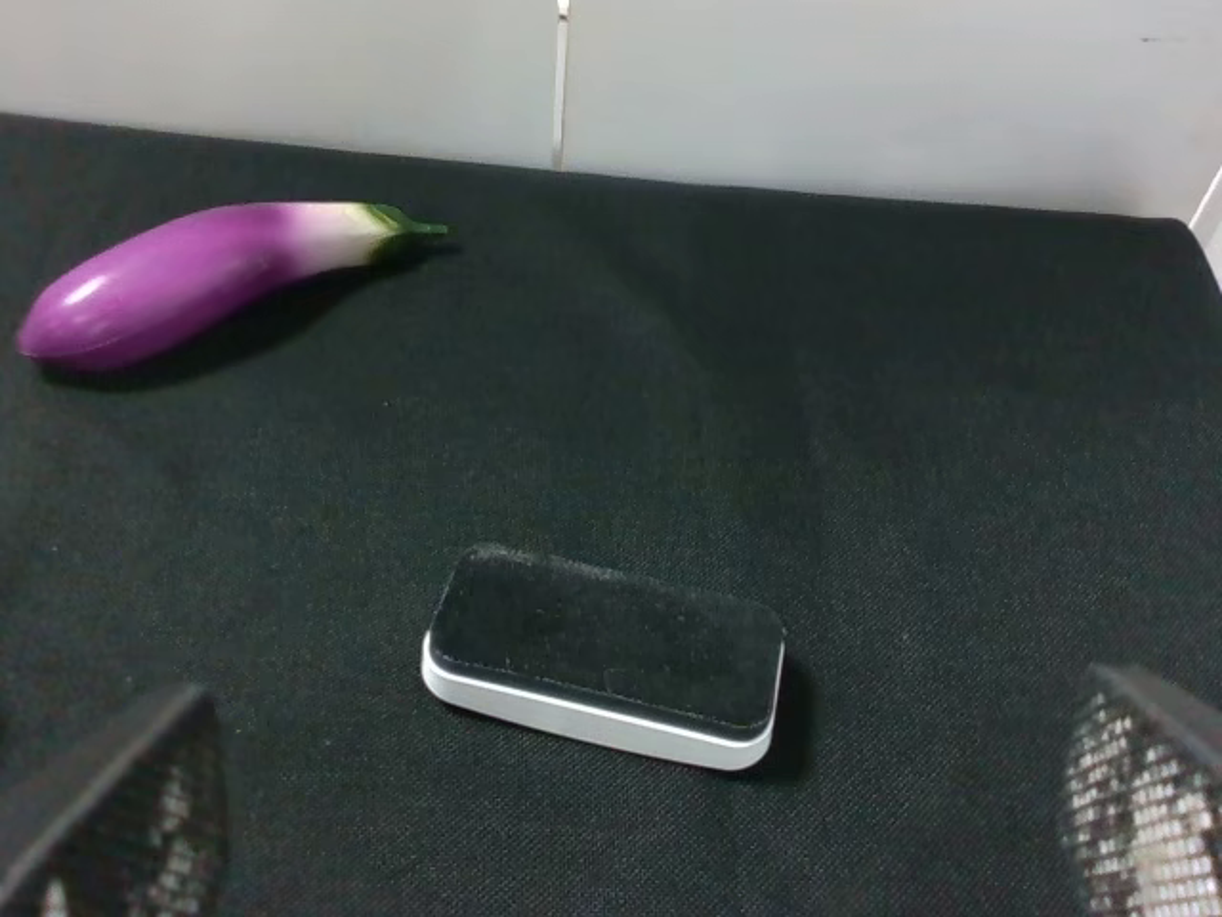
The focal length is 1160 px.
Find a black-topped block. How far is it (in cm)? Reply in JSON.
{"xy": [602, 660], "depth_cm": 40.6}
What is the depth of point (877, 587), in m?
0.476
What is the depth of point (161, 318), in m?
0.511
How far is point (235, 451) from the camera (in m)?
0.493
